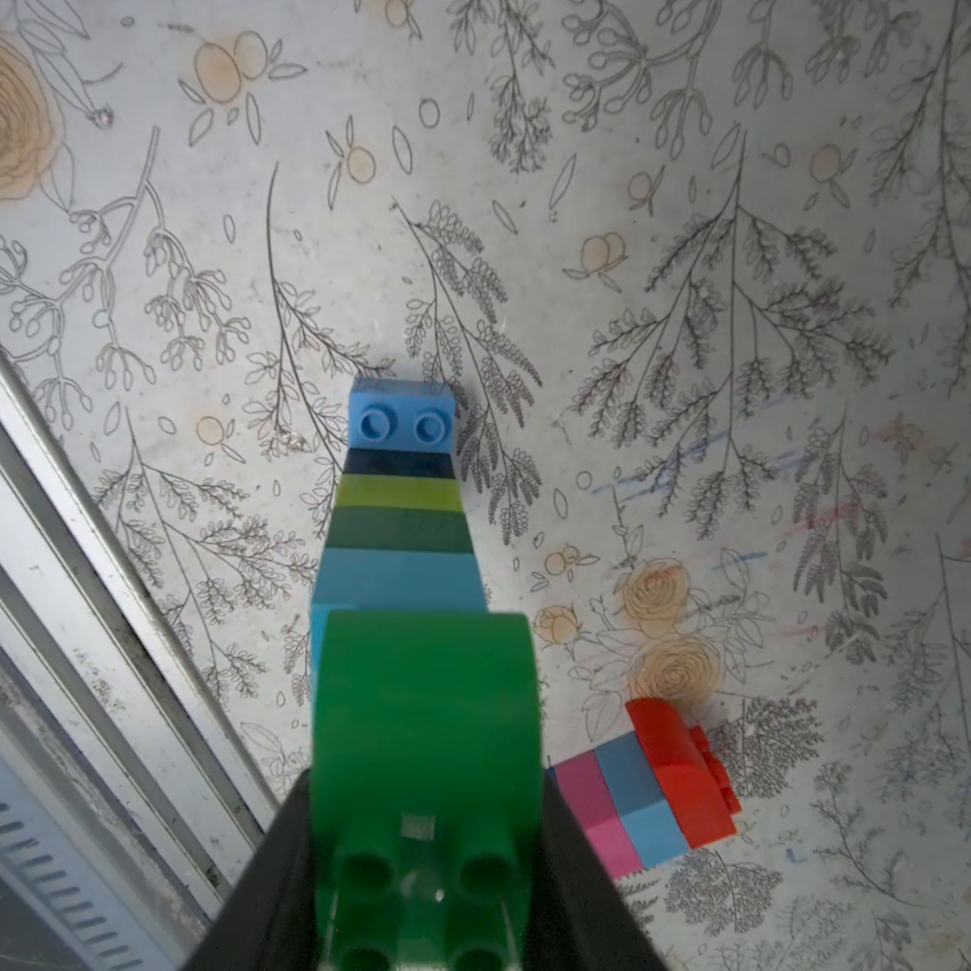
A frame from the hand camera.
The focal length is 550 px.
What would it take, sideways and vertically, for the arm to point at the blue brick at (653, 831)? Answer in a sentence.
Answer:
To face the blue brick at (653, 831) head-on, the hand should translate 3.5 in to the right and 4.7 in down.
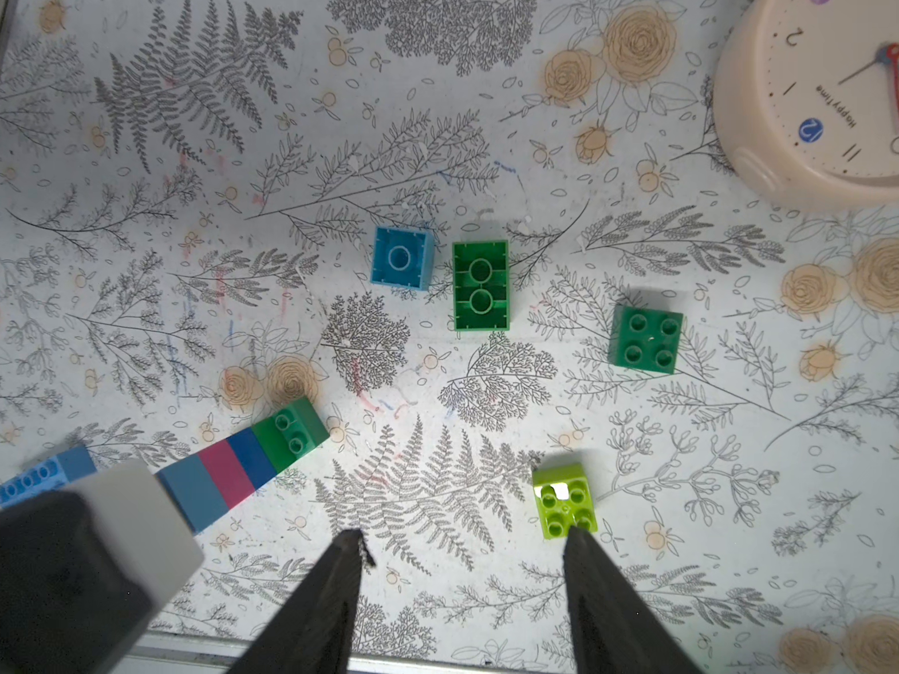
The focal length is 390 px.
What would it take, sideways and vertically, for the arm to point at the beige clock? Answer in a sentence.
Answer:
To face the beige clock head-on, the hand should translate 7.4 in to the right and 3.9 in up.
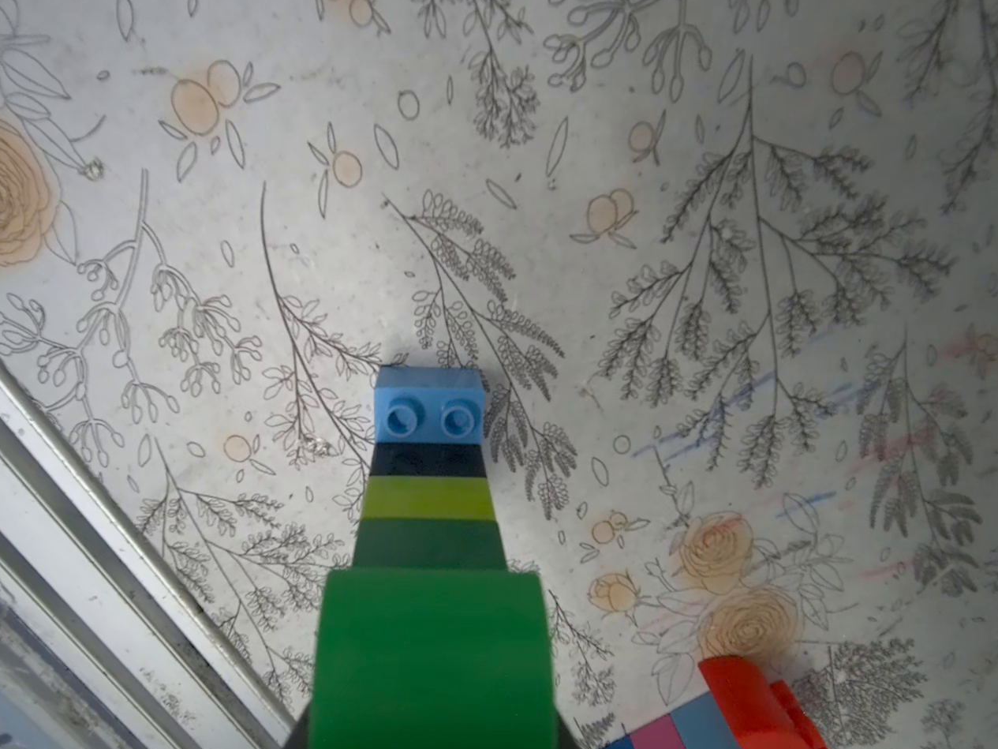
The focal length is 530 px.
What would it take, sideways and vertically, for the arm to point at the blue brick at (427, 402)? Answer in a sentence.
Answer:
To face the blue brick at (427, 402) head-on, the hand should translate 0.0 in to the left and 1.0 in up.
